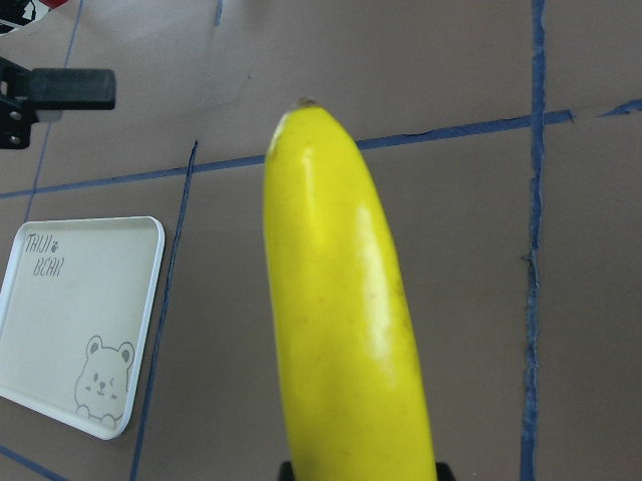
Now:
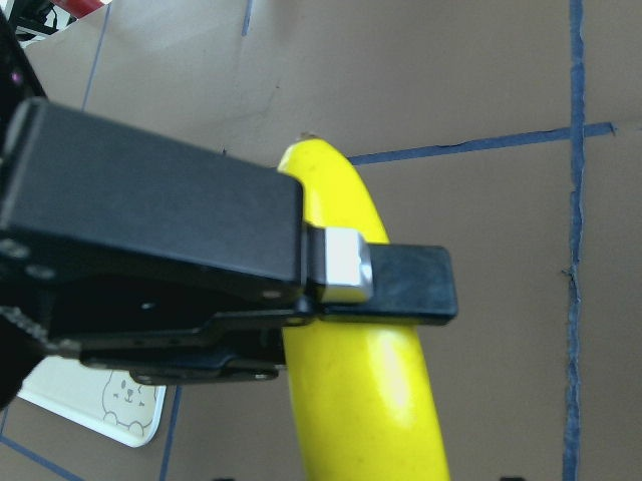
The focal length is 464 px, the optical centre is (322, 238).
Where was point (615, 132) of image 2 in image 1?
[573, 120]
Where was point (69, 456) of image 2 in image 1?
[42, 450]
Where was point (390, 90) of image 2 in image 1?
[359, 80]
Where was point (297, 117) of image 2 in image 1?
[268, 107]
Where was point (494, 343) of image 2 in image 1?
[456, 328]
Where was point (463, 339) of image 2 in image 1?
[427, 325]
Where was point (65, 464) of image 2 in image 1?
[38, 459]
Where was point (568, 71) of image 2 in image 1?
[529, 60]
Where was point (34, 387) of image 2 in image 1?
[7, 382]
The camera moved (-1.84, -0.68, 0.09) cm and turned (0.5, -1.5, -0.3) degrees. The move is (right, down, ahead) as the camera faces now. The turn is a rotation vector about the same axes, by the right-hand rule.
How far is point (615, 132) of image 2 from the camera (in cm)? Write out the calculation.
In image 1: (573, 120)
Lens distortion: small
With the camera's turn undone = (573, 120) rotated by (-0.5, 1.5, 0.3) degrees = (589, 124)
Shift in x = 589 - 615 = -26 px
Pixels from centre = 589 - 322 = 267 px
Depth = (focal length × move right - pixels from centre × move ahead) / shift = (464 × (-1.84) - 267 × 0.09) / (-26) = (-853.76 - 24.03) / (-26) = -877.79 / (-26) = 33.8 cm
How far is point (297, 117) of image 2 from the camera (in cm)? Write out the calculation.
In image 1: (268, 107)
Lens distortion: small
With the camera's turn undone = (268, 107) rotated by (-0.5, 1.5, 0.3) degrees = (281, 111)
Shift in x = 281 - 297 = -16 px
Pixels from centre = 281 - 322 = -41 px
Depth = (focal length × move right - pixels from centre × move ahead) / shift = (464 × (-1.84) - (-41) × 0.09) / (-16) = (-853.76 - (-3.69)) / (-16) = -850.07 / (-16) = 53.1 cm
